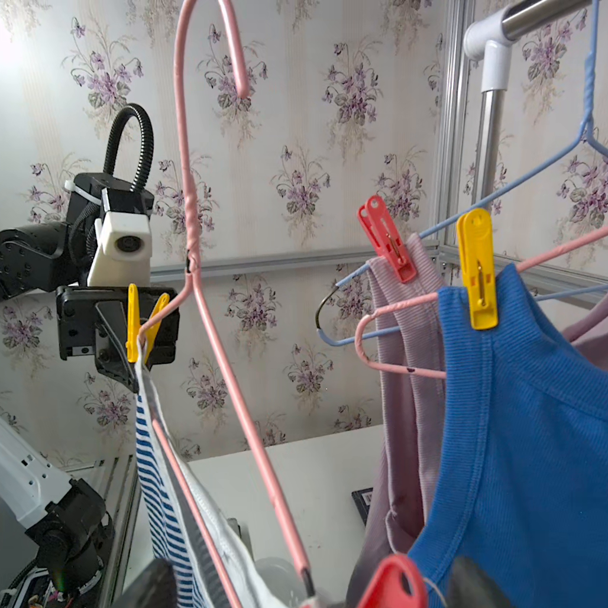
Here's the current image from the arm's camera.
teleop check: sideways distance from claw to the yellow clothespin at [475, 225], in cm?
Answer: 8.4cm right, roughly.
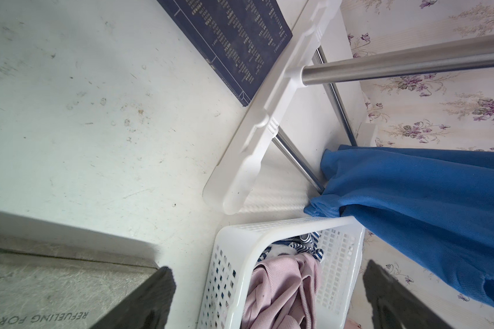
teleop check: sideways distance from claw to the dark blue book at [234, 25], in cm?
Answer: 4.3cm left, roughly.
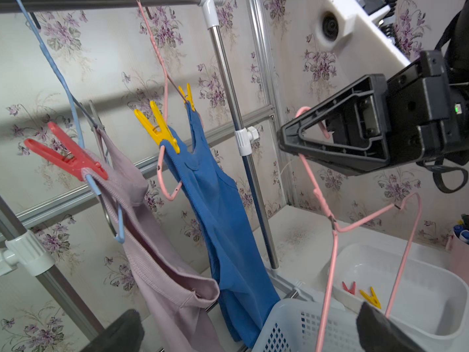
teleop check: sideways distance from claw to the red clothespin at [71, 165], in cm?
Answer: 14.4cm left, roughly.
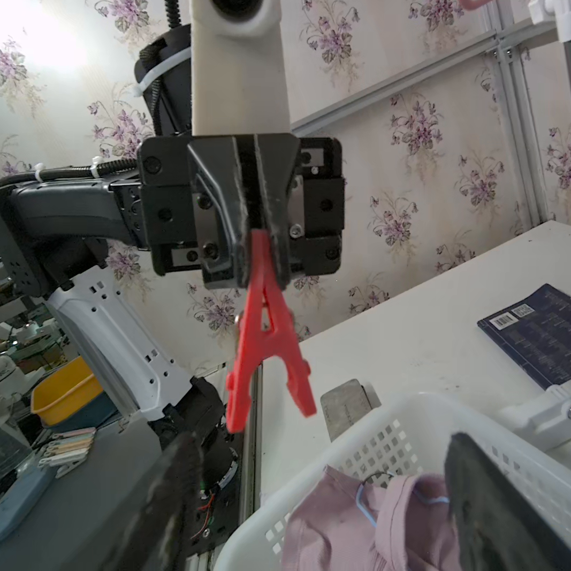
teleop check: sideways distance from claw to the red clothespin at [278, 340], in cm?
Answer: 1.5cm left, roughly.
